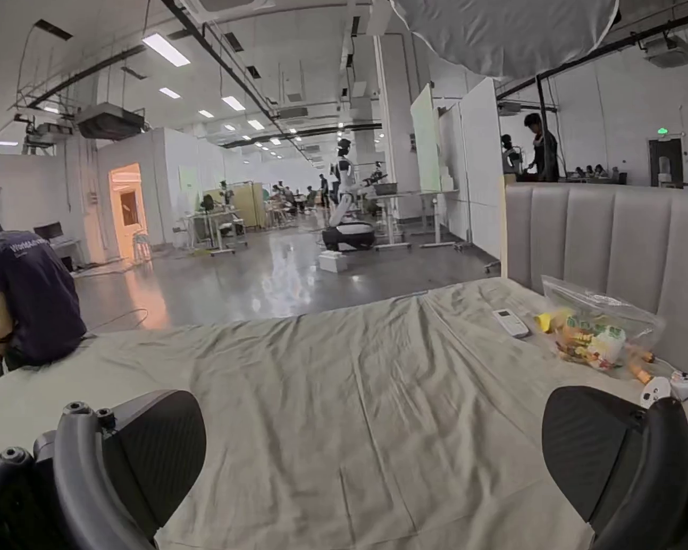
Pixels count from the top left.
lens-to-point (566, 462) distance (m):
0.06
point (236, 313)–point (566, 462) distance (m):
2.68
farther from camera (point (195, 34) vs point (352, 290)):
point (195, 34)
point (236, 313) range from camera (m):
2.53
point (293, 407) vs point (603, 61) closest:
point (293, 407)
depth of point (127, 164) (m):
5.75
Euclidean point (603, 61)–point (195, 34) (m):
8.78
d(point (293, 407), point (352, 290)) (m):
2.13
